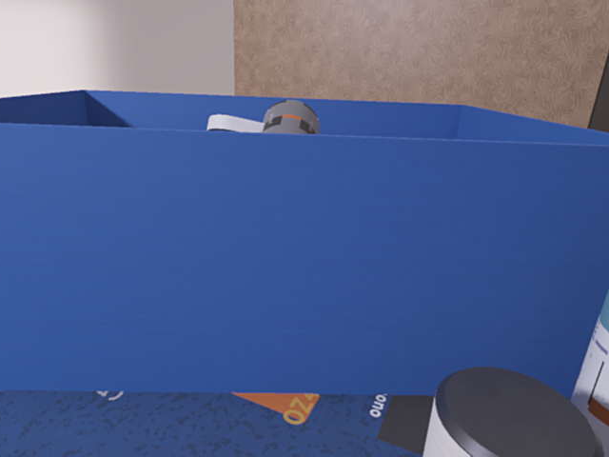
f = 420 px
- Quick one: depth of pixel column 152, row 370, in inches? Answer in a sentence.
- That's 14 in.
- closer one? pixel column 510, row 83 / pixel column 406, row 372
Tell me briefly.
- Looks like pixel column 406, row 372.
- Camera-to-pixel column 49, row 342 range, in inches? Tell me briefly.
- Depth: 13 in.
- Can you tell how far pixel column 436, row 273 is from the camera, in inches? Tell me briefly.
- Depth: 13 in.
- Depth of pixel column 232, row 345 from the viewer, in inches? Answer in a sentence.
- I'd estimate 13 in.
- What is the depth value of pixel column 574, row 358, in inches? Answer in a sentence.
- That's 14 in.
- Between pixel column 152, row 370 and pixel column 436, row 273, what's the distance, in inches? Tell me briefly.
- ~10 in
